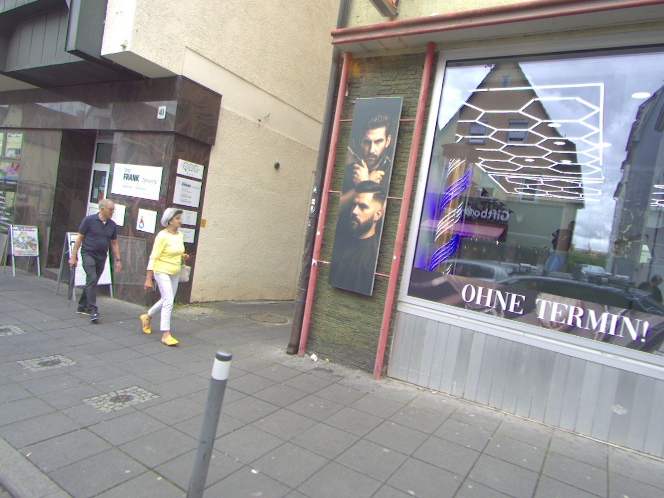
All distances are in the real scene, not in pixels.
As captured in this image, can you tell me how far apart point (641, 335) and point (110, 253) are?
6580mm

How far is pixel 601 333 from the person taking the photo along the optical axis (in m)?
3.37

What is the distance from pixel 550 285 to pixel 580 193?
303 inches

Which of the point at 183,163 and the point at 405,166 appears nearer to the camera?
the point at 405,166

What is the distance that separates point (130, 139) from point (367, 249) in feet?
17.4

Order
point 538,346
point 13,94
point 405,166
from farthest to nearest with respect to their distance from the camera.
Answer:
point 13,94, point 405,166, point 538,346

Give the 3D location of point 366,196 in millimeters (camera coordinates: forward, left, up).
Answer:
(4593, -392, 563)

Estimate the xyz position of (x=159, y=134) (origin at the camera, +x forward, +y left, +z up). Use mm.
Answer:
(7014, 2847, 1824)

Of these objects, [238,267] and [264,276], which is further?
[264,276]

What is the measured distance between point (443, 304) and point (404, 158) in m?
1.57

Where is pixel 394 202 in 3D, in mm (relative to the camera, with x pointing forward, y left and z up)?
(4498, -686, 493)

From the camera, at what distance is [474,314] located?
3964 millimetres

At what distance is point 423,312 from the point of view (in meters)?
4.24

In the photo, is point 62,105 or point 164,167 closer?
point 164,167

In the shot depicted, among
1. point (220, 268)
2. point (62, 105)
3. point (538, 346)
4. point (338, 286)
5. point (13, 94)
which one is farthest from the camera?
point (13, 94)

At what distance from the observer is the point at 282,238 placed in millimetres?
9321

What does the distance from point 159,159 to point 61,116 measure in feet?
11.3

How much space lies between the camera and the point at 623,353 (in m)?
3.27

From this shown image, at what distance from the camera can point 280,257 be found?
937cm

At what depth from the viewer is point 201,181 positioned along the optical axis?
7392mm

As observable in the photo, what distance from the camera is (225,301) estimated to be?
8178 mm

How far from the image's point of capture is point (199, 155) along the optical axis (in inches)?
285

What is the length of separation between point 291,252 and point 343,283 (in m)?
5.12
